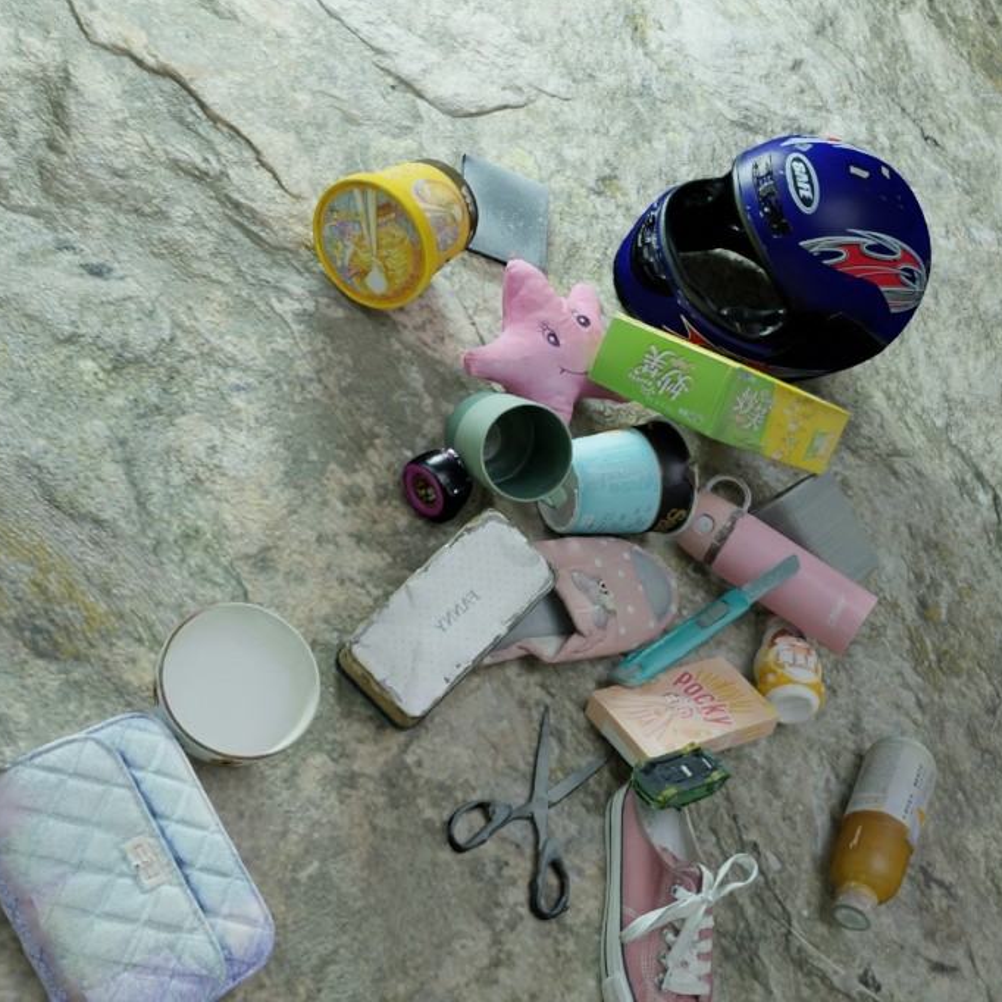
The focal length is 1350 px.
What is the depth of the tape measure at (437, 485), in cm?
112.8
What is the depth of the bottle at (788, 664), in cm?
125.3
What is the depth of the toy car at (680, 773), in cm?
107.6
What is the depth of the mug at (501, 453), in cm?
115.1
